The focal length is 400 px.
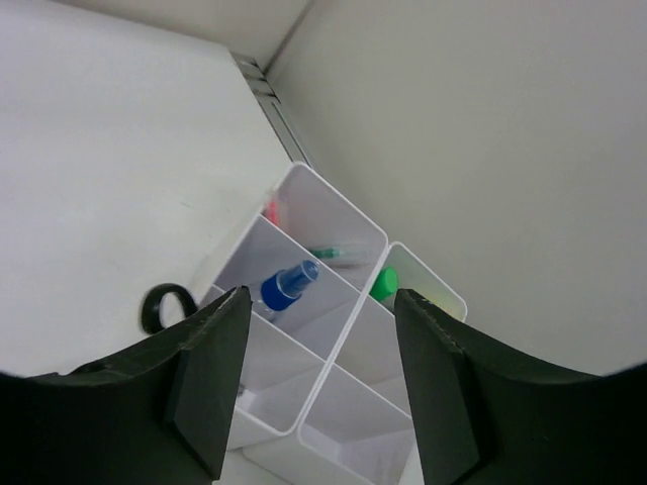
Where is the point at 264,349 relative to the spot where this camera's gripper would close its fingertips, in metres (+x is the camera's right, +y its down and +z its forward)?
(-0.037, 0.051, 0.117)

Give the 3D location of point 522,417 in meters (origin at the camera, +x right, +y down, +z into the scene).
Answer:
(0.028, 0.025, 0.055)

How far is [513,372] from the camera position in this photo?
0.225 ft

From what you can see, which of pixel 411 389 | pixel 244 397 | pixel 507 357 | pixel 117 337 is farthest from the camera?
pixel 244 397

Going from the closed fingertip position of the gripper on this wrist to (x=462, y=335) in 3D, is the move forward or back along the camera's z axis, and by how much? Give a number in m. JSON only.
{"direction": "back", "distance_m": 0.054}

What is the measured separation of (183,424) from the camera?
0.287ft

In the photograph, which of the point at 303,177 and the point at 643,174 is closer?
the point at 303,177

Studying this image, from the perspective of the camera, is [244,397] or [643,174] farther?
[643,174]

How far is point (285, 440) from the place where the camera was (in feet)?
0.816

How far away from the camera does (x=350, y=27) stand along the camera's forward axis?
0.551 m

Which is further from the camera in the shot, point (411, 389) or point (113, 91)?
point (113, 91)

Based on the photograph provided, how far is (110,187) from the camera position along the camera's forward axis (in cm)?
32.4

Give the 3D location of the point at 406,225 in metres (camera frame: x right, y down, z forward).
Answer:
(0.122, -0.021, 0.561)

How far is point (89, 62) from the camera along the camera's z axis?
0.374 metres

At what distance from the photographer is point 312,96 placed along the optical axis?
61.1 centimetres

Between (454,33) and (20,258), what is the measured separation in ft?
1.613

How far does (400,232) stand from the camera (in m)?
0.568

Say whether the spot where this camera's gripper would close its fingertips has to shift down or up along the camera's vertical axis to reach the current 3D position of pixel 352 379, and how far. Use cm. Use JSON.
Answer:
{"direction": "down", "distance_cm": 7.2}

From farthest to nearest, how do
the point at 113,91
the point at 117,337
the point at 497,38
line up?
the point at 497,38 > the point at 113,91 > the point at 117,337

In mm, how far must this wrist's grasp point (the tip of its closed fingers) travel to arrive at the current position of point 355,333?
177

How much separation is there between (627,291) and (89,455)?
1.697 feet

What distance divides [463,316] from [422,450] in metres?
0.236

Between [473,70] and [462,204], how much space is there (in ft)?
0.530

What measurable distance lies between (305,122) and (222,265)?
43.7 centimetres

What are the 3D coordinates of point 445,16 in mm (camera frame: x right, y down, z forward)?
(151, -270, 475)

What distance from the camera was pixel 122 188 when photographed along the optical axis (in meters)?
0.331

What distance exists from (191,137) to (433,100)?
30.1 cm
